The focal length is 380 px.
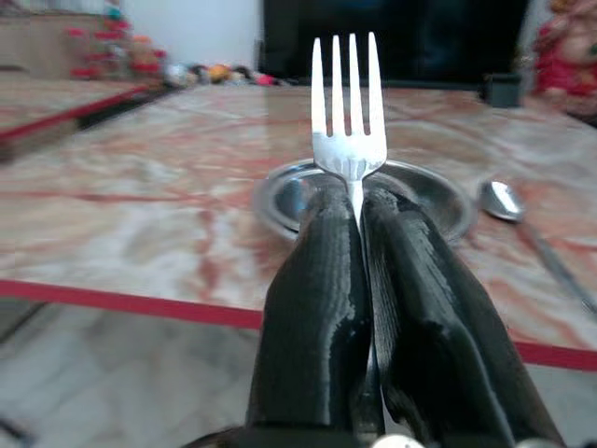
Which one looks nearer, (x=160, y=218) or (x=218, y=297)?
(x=218, y=297)

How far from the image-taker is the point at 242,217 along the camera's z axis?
35.8cm

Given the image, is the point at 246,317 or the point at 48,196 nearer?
the point at 246,317

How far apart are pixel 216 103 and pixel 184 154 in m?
0.372

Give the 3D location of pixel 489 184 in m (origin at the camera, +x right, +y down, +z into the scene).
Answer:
(0.191, -0.037, 0.380)

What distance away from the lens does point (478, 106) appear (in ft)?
2.650

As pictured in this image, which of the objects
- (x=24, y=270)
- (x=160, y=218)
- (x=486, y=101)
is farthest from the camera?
(x=486, y=101)

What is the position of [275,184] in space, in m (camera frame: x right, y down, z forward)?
(-0.020, -0.031, 0.323)

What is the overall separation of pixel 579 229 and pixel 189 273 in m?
0.338

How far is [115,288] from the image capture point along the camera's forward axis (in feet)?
0.873

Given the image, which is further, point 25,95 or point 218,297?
point 25,95

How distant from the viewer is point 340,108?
12.6 cm

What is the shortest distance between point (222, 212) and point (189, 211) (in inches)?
1.29

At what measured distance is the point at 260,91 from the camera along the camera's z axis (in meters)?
0.957

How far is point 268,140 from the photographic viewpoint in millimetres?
582

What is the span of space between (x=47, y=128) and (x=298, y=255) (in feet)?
3.005

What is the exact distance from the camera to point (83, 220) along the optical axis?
0.358 meters

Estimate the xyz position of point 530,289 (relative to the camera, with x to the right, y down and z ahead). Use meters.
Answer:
(0.162, 0.048, 0.264)

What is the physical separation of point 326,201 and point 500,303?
218 mm

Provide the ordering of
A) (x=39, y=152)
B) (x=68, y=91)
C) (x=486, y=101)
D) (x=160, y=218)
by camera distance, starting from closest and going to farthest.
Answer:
(x=160, y=218), (x=39, y=152), (x=486, y=101), (x=68, y=91)

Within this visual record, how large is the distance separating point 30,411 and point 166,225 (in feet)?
3.138

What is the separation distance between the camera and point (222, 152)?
0.528 metres

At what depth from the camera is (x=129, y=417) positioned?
94.4 cm
